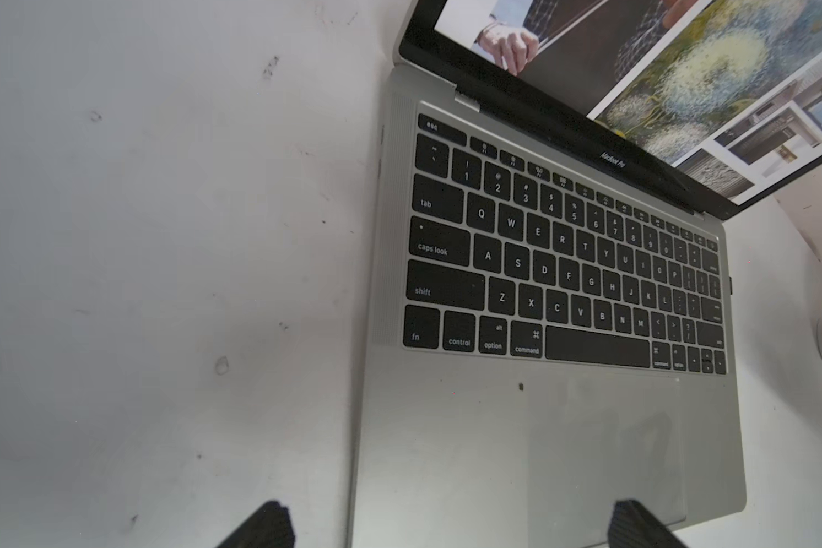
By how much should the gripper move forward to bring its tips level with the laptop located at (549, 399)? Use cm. 9.3 cm
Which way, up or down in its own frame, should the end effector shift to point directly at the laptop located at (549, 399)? Down
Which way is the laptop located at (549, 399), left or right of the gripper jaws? Right
